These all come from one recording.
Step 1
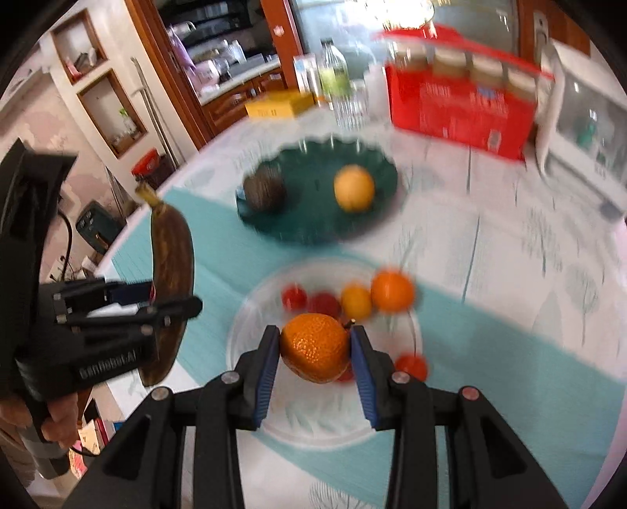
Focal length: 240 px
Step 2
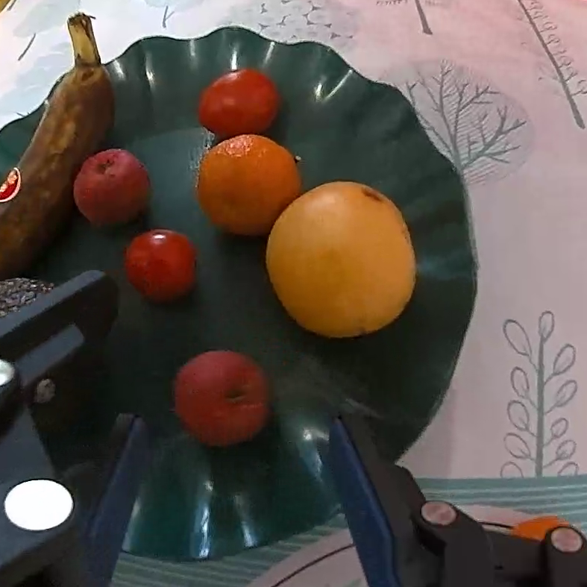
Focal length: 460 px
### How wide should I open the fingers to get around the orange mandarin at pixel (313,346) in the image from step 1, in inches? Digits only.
1.3

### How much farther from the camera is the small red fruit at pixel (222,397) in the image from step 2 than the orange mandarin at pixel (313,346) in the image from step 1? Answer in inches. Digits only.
1.6

